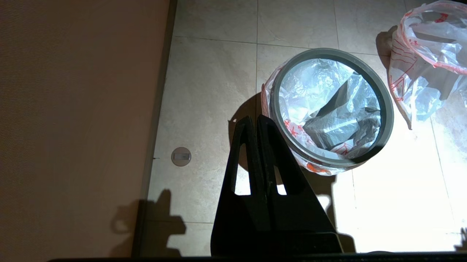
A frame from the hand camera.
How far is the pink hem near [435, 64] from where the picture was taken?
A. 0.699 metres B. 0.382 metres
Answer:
A. 0.699 metres
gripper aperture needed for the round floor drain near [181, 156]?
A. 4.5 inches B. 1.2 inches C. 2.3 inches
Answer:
C. 2.3 inches
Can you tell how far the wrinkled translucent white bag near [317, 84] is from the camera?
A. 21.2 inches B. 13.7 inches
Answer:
A. 21.2 inches
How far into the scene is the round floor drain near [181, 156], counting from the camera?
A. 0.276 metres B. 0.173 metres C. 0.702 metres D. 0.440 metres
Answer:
C. 0.702 metres
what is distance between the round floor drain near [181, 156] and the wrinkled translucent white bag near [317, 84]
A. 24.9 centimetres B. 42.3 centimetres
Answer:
B. 42.3 centimetres
